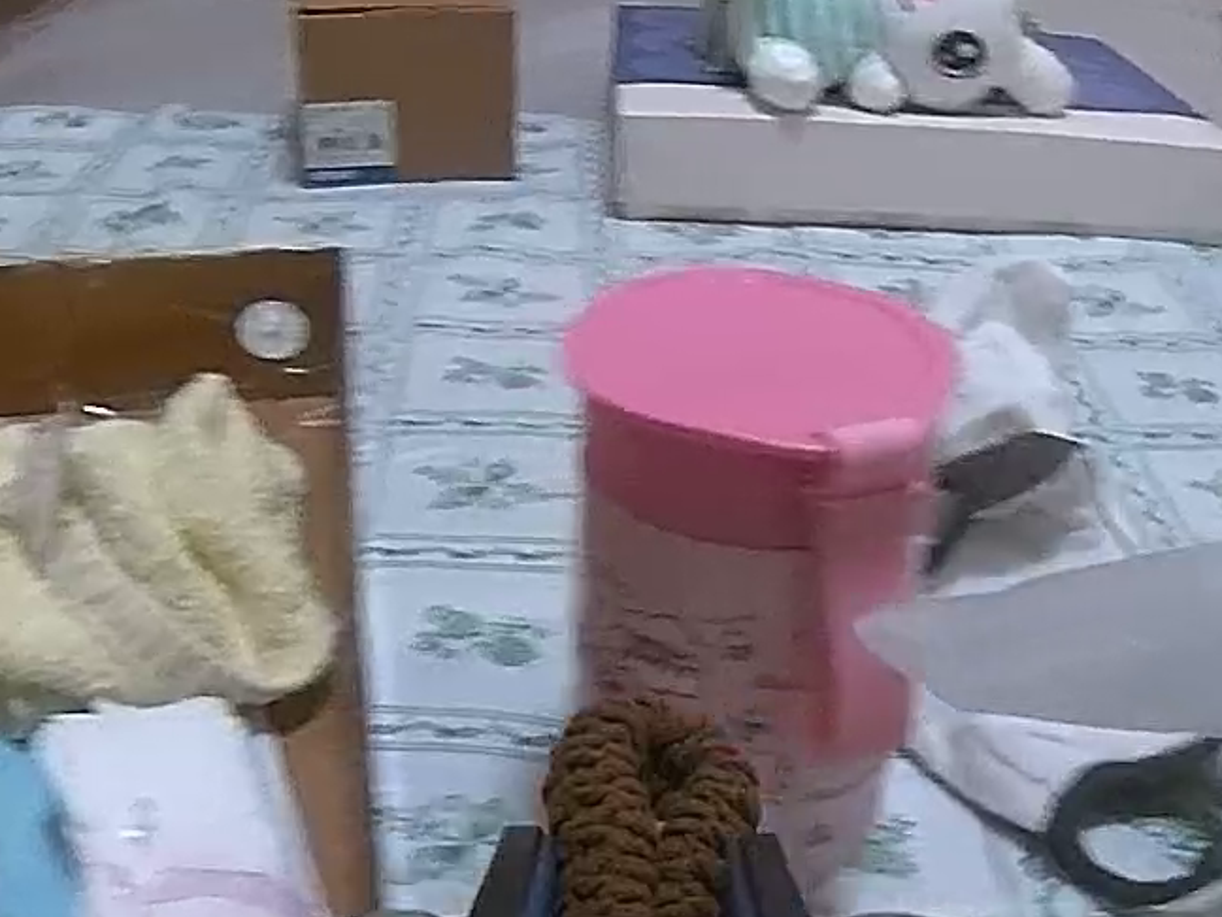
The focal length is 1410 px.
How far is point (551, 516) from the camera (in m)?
0.489
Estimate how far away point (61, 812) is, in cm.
31.5
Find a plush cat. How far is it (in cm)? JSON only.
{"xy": [904, 6], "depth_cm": 69.7}
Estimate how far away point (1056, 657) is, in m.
0.224
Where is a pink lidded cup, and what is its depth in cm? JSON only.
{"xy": [753, 534], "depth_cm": 29.2}
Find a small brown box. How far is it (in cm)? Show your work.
Location: (404, 72)
Endpoints: (294, 70), (518, 66)
Size in pixels = sqrt((518 - 294)^2 + (70 - 66)^2) = 224 px
Physical size: about 12.3 cm
Depth = focal length * physical size / size in pixels = 1410 * 12.3 / 224 = 77.4 cm
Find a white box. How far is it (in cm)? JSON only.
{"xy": [913, 166], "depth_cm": 72.1}
